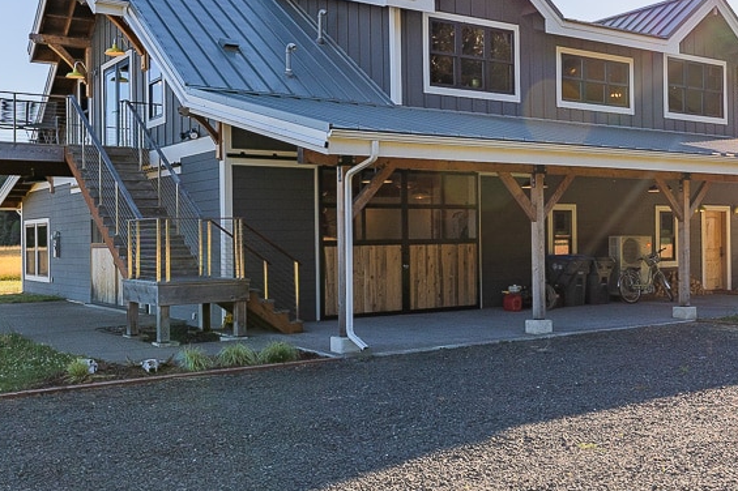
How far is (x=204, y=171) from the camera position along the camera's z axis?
1220 centimetres

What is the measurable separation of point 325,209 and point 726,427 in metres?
7.63

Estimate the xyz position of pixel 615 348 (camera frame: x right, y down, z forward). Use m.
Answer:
(3.14, 1.30, 9.99)

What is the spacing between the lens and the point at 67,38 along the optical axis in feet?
54.6

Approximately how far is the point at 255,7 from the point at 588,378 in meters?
9.77

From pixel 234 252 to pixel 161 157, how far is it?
2.69m

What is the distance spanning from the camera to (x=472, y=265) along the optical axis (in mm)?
14390

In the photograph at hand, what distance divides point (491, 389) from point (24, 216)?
702 inches

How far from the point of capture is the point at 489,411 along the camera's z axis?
6.64 m

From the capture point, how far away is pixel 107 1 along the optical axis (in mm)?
12504

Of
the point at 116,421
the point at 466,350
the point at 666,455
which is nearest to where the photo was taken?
the point at 666,455

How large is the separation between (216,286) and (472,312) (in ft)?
17.4

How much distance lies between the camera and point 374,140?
8970 mm

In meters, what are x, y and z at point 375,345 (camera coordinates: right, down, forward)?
(0.08, 1.29, 10.10)

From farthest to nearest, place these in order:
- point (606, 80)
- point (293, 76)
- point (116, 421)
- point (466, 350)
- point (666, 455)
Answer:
point (606, 80)
point (293, 76)
point (466, 350)
point (116, 421)
point (666, 455)

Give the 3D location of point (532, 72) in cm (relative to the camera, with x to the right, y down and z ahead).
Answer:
(306, -326, 1473)

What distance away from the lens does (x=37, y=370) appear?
28.5 feet

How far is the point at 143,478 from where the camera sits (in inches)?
193

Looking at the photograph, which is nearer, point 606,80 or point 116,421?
point 116,421

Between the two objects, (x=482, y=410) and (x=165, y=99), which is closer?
(x=482, y=410)

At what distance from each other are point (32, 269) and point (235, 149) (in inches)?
484

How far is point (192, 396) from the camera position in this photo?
7334mm

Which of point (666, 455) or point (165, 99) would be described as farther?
point (165, 99)
